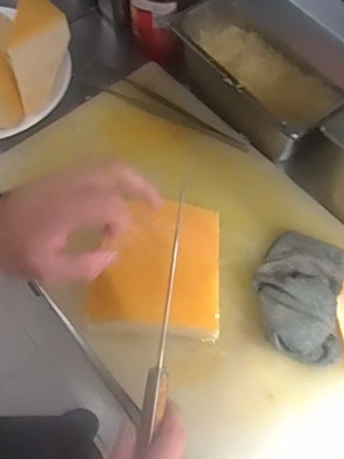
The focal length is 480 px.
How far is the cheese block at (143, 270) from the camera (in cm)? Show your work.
Edge pixels: (171, 199), (171, 334)
Physical size: about 14.8 cm
Size in the image = 334 - 199 = 135 px
Depth = focal length * physical size / size in the image = 480 * 14.8 / 135 = 52.6 cm
